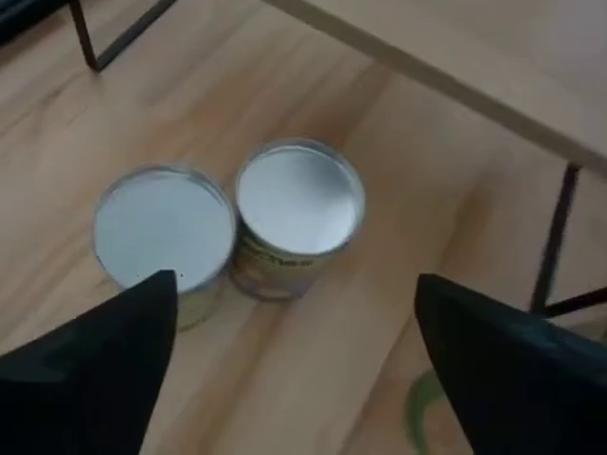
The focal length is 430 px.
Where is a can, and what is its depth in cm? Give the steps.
Location: (298, 181)
Edges: (240, 216), (359, 224)
Span in the image = √((359 - 240)² + (224 - 216)²) = 119 px
True span ≈ 6.1 cm
Distance = focal length × true span / span in the image = 430 × 6.1 / 119 = 22.0 cm
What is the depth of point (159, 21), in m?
0.39
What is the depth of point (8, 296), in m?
0.27
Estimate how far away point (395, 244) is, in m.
0.32
